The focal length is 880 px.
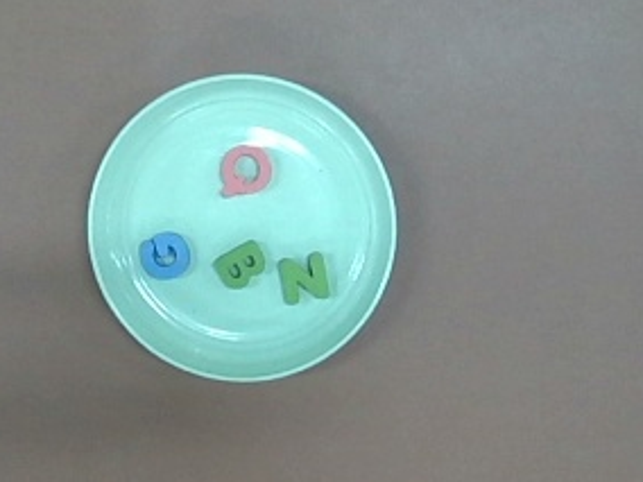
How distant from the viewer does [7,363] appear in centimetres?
59.6

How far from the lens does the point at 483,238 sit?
59.2cm

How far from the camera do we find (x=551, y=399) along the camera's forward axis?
607 millimetres

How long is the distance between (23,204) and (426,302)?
0.914ft

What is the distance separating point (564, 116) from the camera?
58.3 cm

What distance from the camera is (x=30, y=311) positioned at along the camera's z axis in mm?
592

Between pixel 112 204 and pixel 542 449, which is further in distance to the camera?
pixel 542 449

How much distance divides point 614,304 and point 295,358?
0.720 ft

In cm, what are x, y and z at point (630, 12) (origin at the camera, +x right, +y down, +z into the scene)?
(19.6, -14.4, 57.6)

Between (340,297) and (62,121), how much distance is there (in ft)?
0.713

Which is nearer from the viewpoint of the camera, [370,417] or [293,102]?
[293,102]

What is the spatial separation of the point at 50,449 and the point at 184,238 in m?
0.181

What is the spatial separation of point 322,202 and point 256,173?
0.047 metres

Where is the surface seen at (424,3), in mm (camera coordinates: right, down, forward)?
(65, -150, 572)

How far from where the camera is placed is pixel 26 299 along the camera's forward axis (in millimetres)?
591

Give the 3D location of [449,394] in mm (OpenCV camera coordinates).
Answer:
(88, 107, 605)

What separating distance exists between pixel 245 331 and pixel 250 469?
10.2 cm

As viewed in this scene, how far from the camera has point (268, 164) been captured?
22.77 inches

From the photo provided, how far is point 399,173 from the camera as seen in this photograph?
1.920 ft

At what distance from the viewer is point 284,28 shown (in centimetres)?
57.2

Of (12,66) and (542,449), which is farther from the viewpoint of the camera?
(542,449)
